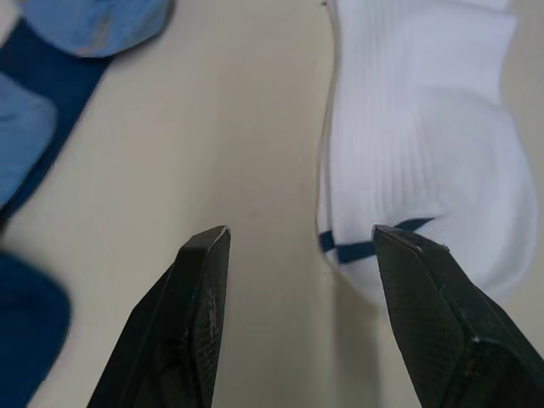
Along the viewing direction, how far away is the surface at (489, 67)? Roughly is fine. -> I'd estimate 0.16 m.
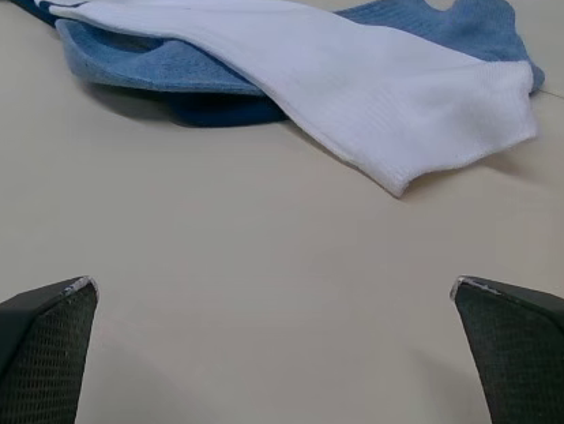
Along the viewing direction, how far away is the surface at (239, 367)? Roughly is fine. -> I'd estimate 0.12 m.
